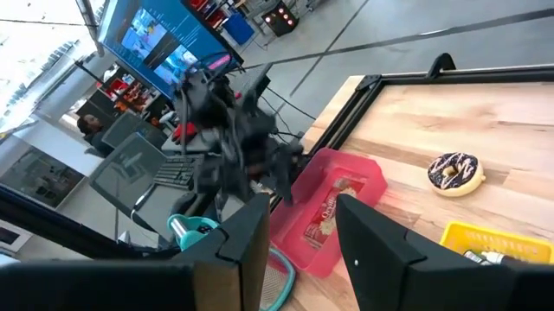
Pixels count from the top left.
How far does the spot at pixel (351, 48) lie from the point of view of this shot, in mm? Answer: 3067 millimetres
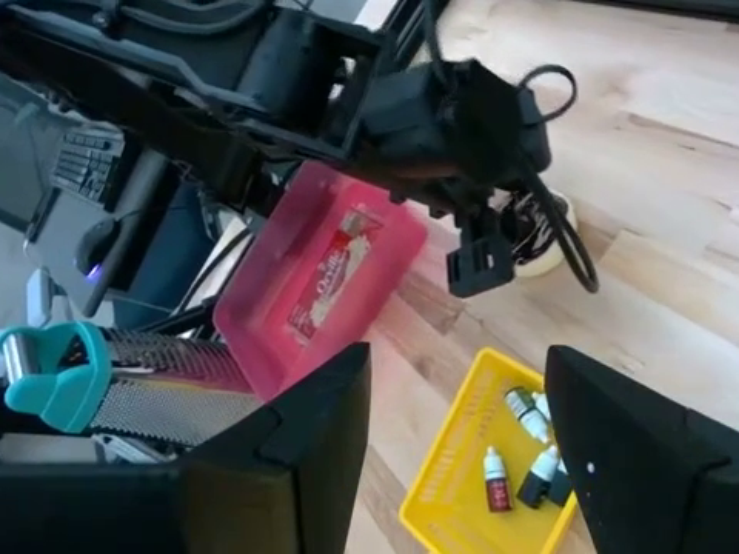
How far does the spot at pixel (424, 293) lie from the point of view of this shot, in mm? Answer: 517 millimetres
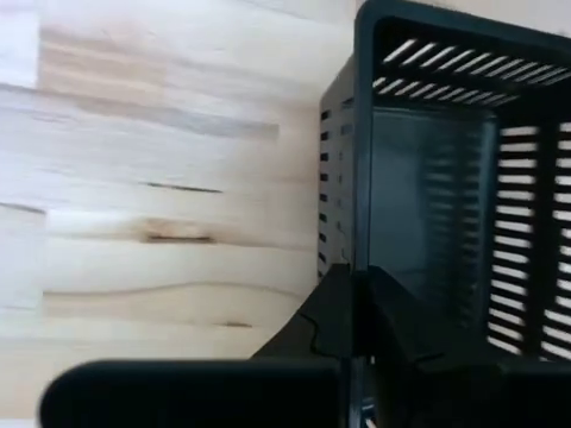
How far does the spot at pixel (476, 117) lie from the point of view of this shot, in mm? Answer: 166 millimetres
